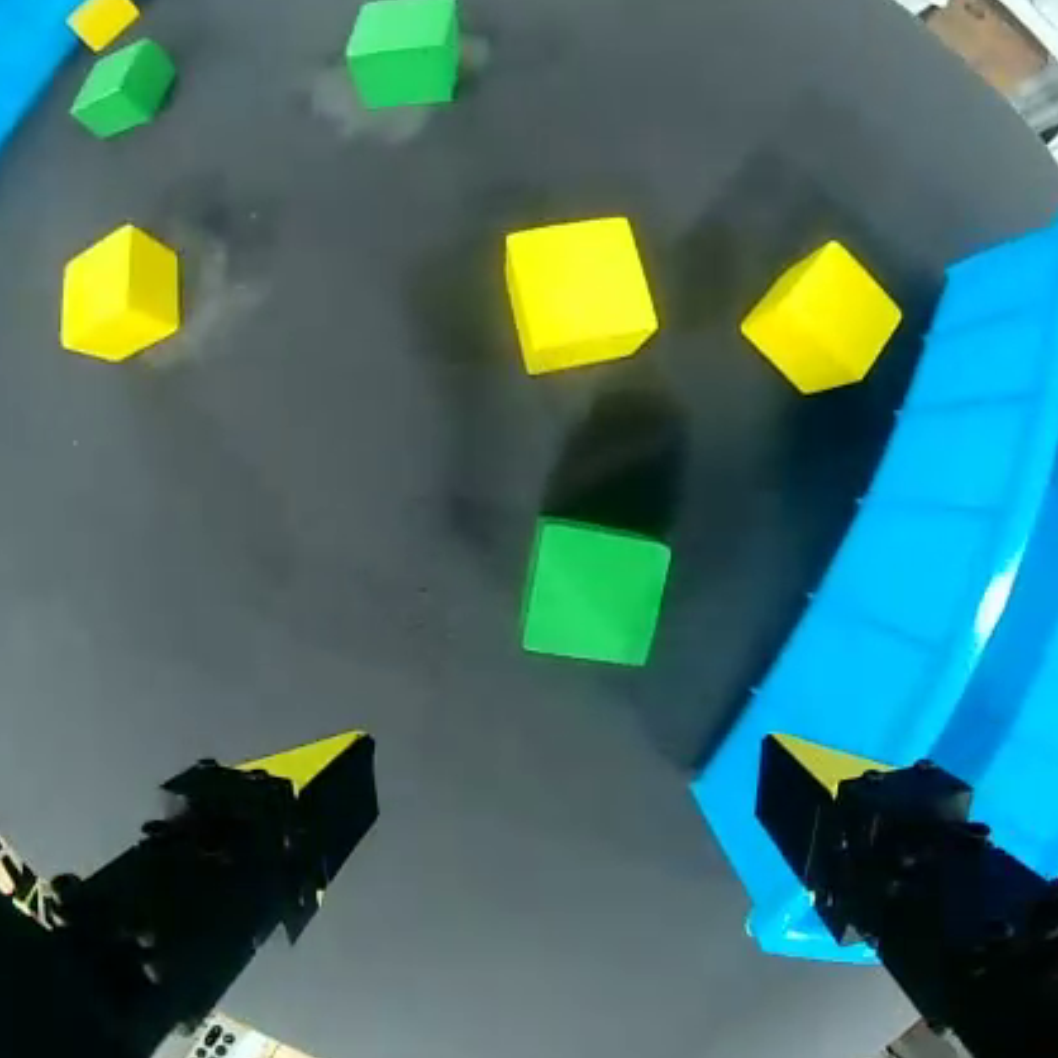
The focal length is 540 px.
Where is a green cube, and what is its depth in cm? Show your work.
Pixel: (596, 591)
Edges: (527, 582), (659, 604)
Apparent span = √((659 - 527)² + (604 - 582)²) = 134 px
Physical span ≈ 3.0 cm
Depth = focal length · physical span / apparent span = 540 · 3.0 / 134 = 12.1 cm
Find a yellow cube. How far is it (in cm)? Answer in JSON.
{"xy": [826, 320], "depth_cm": 11.6}
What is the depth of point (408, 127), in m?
0.121
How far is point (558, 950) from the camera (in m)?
0.171
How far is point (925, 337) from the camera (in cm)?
15.0
